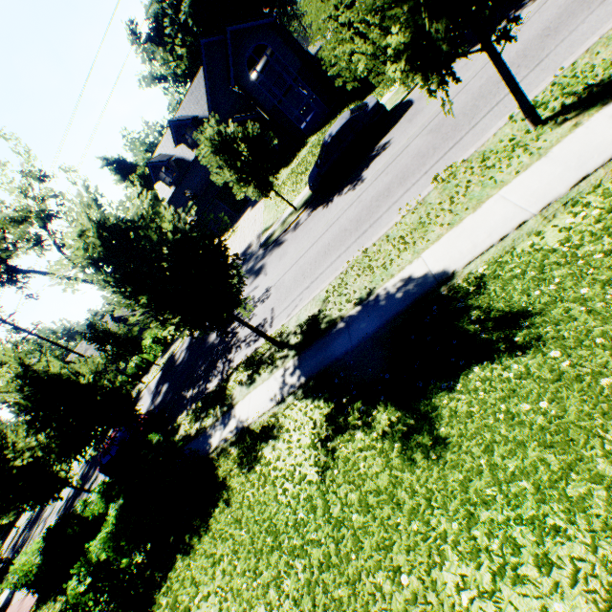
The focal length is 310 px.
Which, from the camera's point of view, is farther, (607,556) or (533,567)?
(533,567)

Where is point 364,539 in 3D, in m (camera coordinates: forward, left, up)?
(3.91, -0.75, -2.98)

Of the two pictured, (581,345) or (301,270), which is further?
(301,270)

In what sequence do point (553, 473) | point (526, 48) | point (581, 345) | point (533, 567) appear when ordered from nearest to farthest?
1. point (533, 567)
2. point (553, 473)
3. point (581, 345)
4. point (526, 48)

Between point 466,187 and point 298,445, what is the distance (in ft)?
21.2

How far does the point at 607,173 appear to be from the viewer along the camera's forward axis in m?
4.35

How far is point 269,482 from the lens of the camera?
243 inches

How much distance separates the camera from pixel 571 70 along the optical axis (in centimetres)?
603

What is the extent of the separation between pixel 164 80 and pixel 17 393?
77.5 metres

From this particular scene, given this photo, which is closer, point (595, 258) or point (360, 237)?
point (595, 258)

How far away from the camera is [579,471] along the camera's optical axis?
8.79ft

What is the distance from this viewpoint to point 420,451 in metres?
3.99

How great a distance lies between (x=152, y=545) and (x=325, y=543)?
636 centimetres

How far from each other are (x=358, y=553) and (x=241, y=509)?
11.1ft

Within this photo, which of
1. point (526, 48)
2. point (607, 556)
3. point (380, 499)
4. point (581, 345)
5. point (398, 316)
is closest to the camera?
point (607, 556)

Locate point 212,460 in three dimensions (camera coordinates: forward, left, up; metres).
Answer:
(9.02, 2.75, -4.55)

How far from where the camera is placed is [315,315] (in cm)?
884

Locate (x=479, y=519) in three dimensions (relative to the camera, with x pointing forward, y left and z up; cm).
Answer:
(307, -174, -215)

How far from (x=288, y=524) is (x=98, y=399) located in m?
9.54

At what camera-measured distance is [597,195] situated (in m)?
4.33

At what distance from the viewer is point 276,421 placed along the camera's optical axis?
7.41 metres

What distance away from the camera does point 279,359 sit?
9156 mm

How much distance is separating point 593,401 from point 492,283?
2.28m
